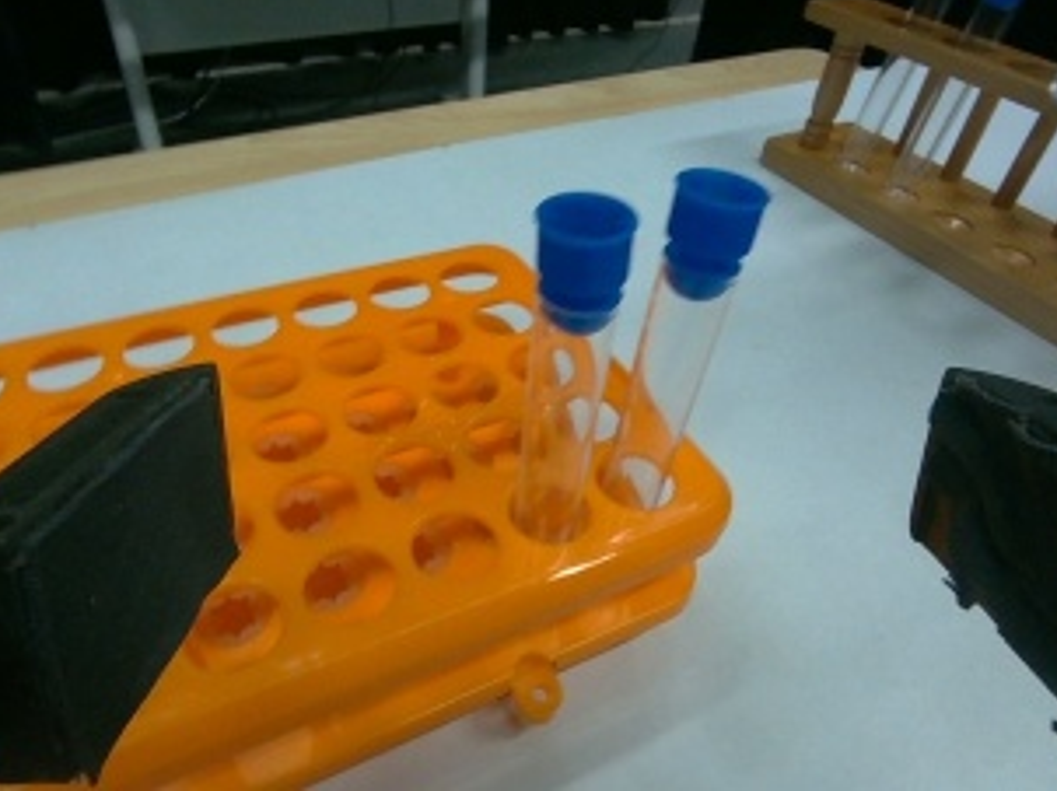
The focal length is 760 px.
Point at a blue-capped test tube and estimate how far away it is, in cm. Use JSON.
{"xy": [586, 222], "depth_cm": 12.4}
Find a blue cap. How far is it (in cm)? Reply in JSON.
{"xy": [719, 204], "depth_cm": 12.6}
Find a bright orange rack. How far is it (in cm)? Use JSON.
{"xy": [393, 614], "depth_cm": 14.5}
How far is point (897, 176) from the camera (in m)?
0.37
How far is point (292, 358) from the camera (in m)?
0.20
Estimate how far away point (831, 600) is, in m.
0.21
